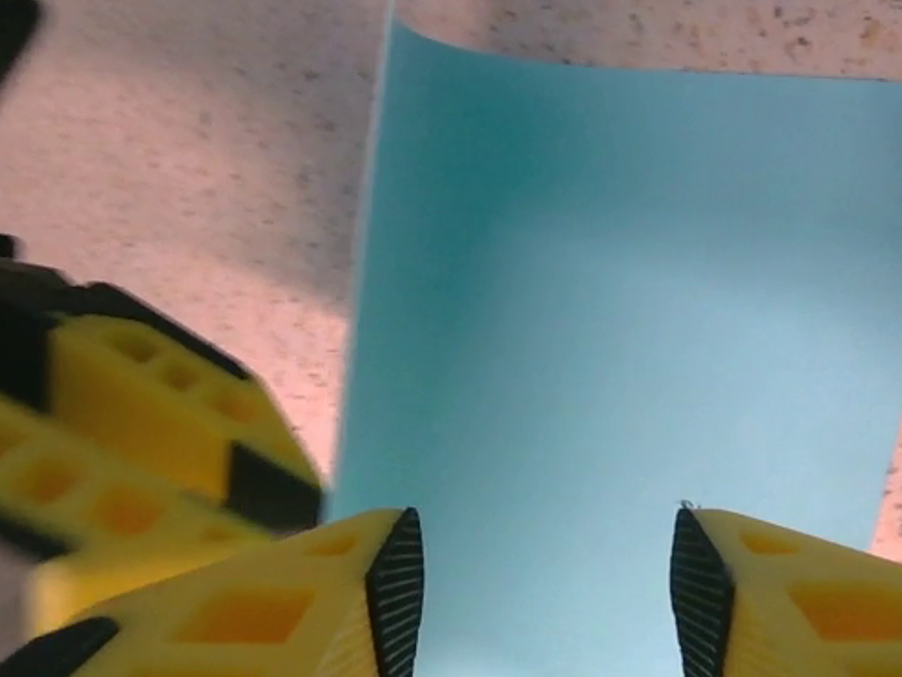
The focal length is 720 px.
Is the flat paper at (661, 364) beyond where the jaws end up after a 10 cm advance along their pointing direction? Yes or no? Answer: no
